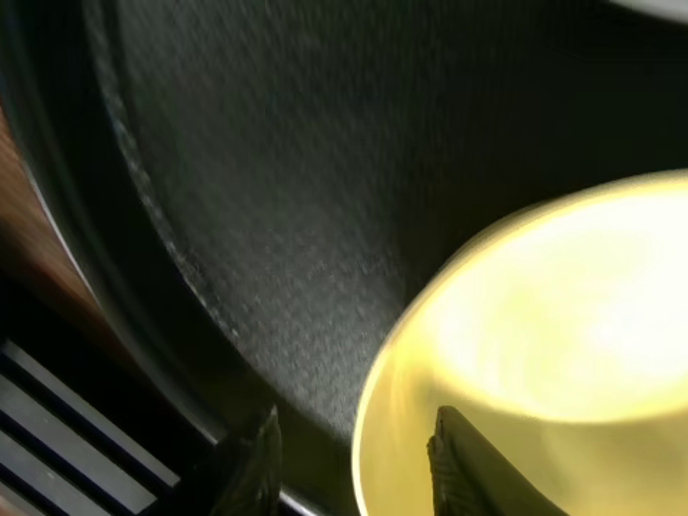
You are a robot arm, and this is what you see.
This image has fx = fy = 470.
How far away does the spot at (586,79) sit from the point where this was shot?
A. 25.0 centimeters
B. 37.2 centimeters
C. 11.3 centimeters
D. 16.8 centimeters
C

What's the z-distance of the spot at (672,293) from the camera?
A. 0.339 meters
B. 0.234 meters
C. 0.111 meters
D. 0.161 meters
C

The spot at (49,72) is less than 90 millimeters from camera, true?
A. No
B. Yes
A

